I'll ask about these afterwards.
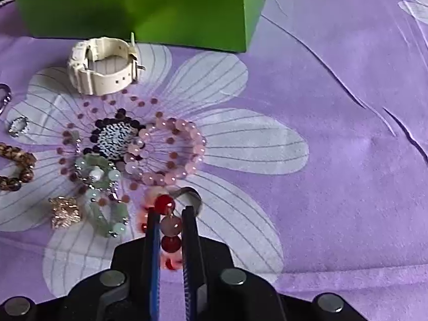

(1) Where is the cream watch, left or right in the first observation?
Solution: Left.
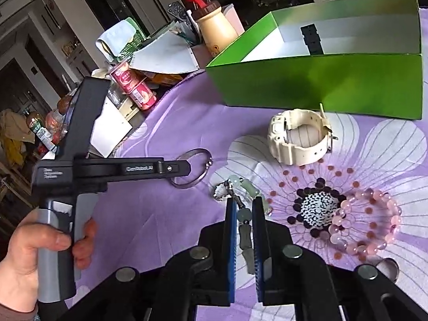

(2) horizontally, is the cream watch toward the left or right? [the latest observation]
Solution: Right.
